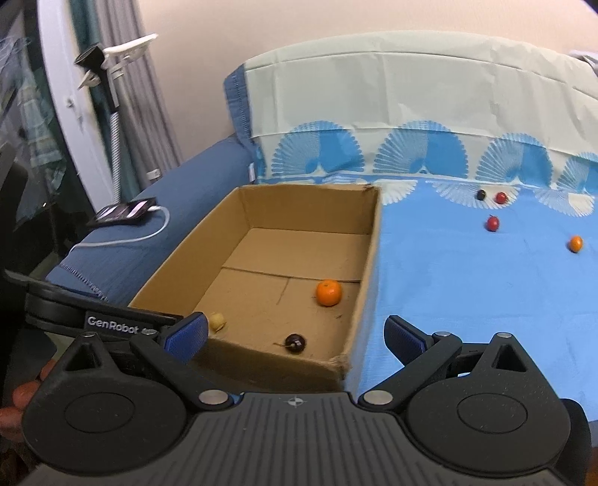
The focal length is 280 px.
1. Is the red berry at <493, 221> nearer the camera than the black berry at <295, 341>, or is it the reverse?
The black berry
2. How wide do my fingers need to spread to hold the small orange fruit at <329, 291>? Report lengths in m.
0.04m
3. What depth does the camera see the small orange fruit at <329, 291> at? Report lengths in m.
0.39m
